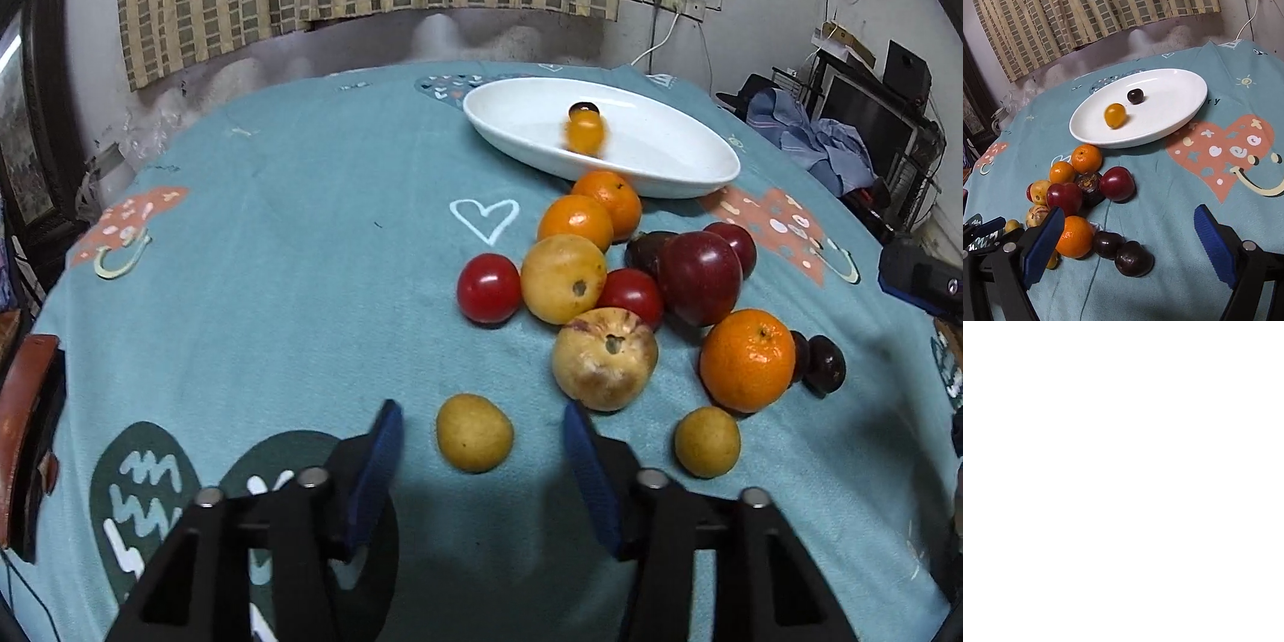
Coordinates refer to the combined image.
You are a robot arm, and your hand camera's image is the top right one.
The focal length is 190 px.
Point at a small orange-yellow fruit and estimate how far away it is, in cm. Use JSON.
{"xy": [1115, 115], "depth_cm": 31.7}
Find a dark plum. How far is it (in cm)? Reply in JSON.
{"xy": [1134, 95], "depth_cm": 35.8}
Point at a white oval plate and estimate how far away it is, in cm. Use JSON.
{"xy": [1179, 122], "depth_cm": 23.5}
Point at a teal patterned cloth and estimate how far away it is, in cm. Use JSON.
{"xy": [1195, 187], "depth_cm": 19.6}
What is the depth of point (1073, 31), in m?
0.821
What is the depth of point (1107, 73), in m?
0.595
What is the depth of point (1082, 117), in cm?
37.2
